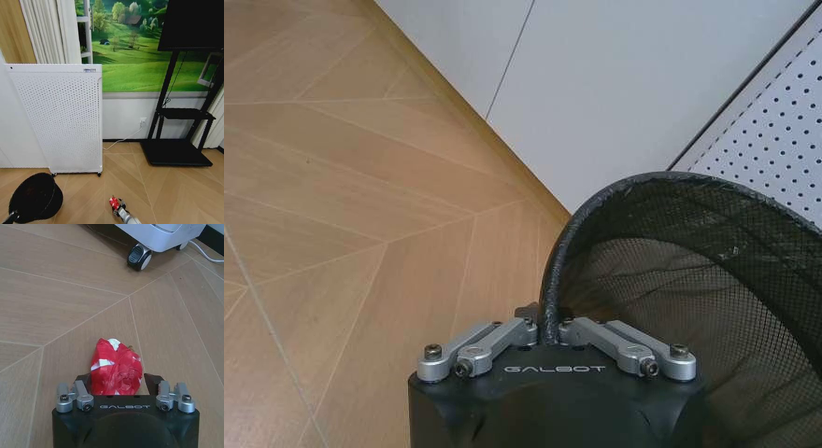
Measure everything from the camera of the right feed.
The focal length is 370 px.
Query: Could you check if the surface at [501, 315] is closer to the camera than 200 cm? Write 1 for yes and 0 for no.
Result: 1
